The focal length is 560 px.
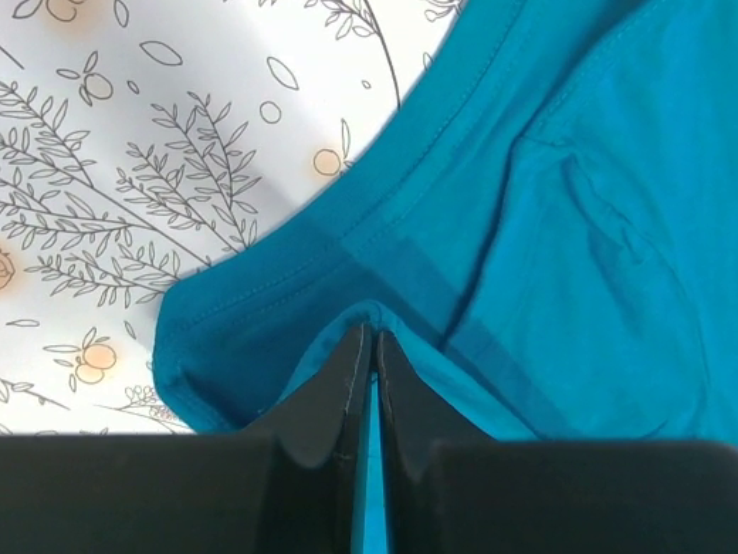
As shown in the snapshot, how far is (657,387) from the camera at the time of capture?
247 mm

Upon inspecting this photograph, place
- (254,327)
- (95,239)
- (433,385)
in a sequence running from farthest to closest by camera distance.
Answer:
1. (433,385)
2. (254,327)
3. (95,239)

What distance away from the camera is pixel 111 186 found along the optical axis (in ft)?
0.520

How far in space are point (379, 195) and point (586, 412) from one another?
0.471 ft

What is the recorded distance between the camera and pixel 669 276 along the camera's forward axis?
217 millimetres

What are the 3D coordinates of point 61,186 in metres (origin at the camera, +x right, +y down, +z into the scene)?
(-0.086, -0.025, 0.156)

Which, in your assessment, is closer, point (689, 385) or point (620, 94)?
point (620, 94)

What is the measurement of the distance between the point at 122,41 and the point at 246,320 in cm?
8.8

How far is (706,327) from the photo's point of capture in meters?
0.237

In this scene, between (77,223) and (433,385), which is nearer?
(77,223)

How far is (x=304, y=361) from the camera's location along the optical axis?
195 millimetres

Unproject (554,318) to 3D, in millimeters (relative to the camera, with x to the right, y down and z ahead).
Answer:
(72, 16, 215)

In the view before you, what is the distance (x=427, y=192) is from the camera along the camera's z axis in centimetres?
17.8

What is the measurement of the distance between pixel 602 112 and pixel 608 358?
10.6 centimetres

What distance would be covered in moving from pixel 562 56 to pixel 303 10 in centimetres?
7.9

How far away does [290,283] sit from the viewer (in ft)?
0.596

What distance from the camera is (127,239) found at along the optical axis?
16.6cm

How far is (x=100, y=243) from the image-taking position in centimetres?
16.5

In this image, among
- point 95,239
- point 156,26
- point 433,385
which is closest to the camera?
point 156,26

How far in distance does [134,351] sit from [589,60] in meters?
0.172

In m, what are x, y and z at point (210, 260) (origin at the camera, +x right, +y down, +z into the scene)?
(-0.050, -0.005, 0.176)

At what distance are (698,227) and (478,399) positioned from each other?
107 millimetres
